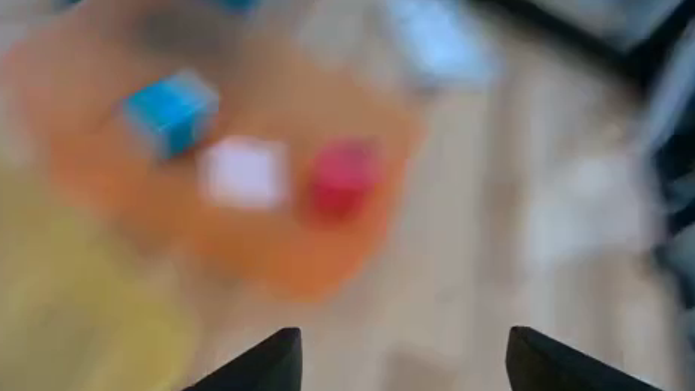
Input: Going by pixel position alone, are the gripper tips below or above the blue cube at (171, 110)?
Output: Below
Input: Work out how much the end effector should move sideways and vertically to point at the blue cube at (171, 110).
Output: 11.9 cm to the left, 4.6 cm up
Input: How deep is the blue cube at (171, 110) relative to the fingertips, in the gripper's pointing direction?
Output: About 18.4 cm
